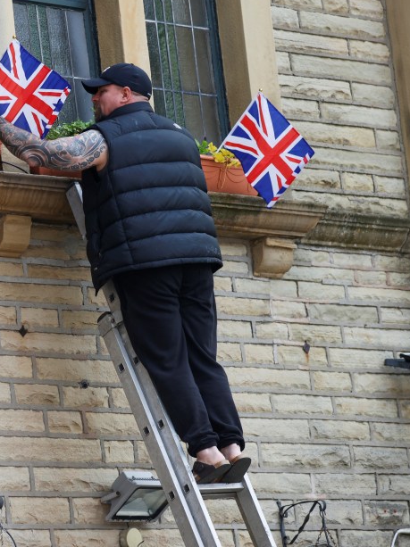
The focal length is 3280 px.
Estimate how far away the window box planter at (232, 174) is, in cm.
1760.0
